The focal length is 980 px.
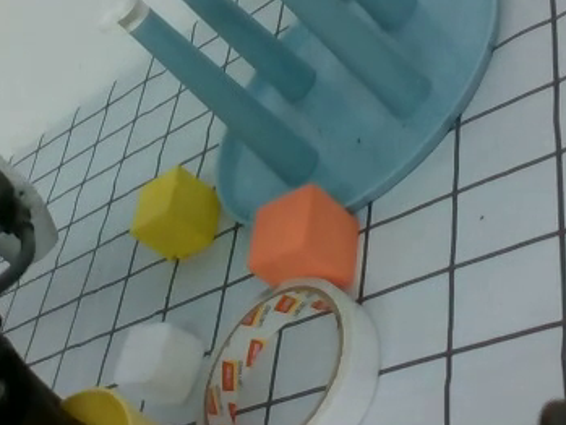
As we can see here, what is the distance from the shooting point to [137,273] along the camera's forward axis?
52.7 cm

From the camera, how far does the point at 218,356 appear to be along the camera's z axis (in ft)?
1.372

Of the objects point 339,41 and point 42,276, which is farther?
point 42,276

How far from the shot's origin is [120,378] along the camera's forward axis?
43.8cm

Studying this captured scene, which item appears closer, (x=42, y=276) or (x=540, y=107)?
(x=540, y=107)

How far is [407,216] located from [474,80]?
0.066 meters

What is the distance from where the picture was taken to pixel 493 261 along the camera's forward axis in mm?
366

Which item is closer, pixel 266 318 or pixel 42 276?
pixel 266 318

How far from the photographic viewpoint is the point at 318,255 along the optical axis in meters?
0.396

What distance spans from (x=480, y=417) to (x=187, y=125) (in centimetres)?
30.0

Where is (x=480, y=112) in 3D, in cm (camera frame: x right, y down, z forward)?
(8.1, -4.1, 41.4)

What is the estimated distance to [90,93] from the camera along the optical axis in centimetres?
71.0

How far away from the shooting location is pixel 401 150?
42.7 cm

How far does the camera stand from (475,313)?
0.358m

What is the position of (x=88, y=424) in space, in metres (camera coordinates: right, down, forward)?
(-0.074, 0.081, 0.372)

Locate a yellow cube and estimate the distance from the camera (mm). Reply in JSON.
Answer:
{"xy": [177, 210], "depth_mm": 472}

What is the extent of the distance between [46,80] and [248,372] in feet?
1.215

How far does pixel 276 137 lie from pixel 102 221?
0.183 metres
